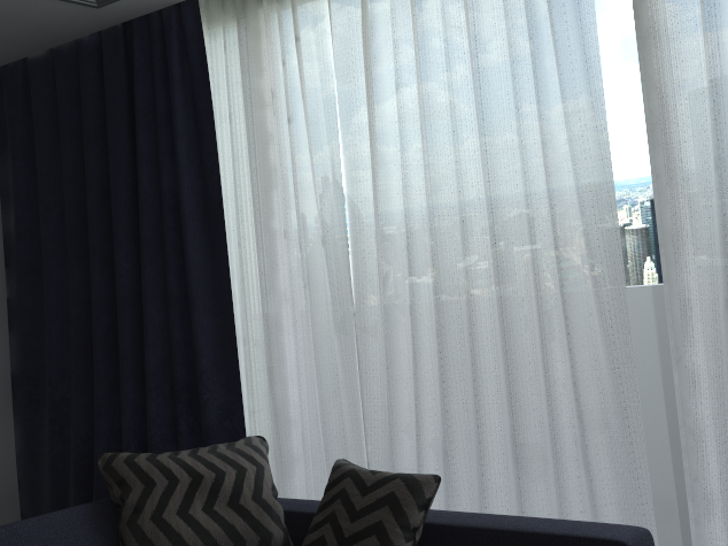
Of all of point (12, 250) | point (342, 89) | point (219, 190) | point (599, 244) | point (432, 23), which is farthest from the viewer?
point (12, 250)

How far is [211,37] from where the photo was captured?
442 centimetres

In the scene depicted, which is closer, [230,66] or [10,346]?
[230,66]

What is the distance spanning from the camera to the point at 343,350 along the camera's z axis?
4066mm

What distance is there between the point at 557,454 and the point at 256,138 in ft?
5.85

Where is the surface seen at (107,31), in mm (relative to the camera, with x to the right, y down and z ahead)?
(-1222, -1149, 4719)

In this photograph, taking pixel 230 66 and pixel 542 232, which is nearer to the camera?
pixel 542 232

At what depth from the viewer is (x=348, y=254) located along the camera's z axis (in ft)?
13.2

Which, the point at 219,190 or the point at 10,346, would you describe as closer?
the point at 219,190

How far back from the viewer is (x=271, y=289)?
14.0 feet

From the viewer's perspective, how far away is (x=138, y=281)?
469 centimetres

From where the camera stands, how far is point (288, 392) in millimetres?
4264

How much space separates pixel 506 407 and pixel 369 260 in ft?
2.61

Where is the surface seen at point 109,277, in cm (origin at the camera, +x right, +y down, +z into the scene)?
(-122, 2, 480)

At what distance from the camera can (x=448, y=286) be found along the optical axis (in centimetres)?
377

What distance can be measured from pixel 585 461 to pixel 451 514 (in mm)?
577

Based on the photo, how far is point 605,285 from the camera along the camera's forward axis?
3431mm

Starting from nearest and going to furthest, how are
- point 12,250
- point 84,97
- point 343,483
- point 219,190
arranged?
point 343,483, point 219,190, point 84,97, point 12,250

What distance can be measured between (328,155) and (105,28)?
1.42m

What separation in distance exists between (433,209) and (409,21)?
0.75 meters

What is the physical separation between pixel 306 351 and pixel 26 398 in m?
1.81

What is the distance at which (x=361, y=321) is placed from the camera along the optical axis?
4.01 meters

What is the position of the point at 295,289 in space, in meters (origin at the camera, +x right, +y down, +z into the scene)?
(-0.28, 0.07, 4.20)
